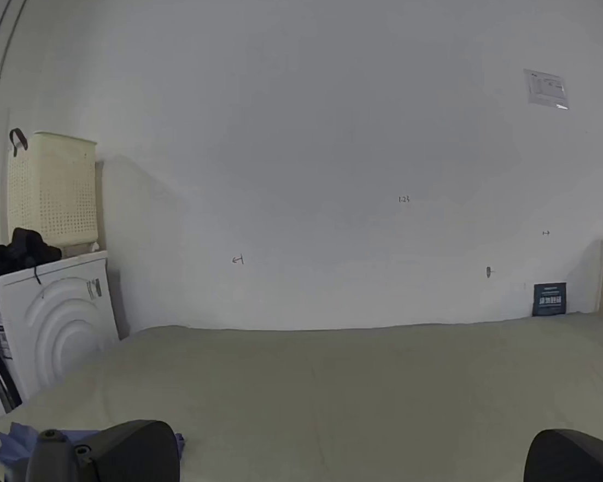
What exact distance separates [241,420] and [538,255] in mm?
1202

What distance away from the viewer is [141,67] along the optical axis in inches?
49.45

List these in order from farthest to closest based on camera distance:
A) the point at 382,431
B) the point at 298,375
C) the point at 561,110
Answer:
the point at 561,110 > the point at 298,375 > the point at 382,431

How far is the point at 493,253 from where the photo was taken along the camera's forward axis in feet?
3.38

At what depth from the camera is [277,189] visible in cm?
116.8

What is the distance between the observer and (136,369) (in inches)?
31.27

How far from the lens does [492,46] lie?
0.98m

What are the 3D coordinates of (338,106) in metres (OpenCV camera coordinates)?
(0.125, -0.514, 1.112)

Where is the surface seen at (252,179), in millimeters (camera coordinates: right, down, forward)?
(-190, -237, 1184)

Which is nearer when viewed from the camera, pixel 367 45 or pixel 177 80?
pixel 367 45

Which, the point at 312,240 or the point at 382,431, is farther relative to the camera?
the point at 312,240

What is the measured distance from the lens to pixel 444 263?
106.8cm

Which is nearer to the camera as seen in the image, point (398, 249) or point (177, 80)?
point (398, 249)

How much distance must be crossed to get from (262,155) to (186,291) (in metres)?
0.63

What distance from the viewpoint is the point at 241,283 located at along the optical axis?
1.21 m

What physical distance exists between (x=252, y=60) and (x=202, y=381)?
1.18 metres

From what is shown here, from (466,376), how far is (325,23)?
1360mm

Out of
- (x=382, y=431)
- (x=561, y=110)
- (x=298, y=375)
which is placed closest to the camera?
(x=382, y=431)

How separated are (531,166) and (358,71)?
0.77 metres

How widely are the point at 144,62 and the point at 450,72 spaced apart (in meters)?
1.36

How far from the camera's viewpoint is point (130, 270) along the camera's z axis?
131.2cm

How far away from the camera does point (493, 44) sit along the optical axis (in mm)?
976

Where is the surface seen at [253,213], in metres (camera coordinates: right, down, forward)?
(-0.183, -0.105, 1.190)
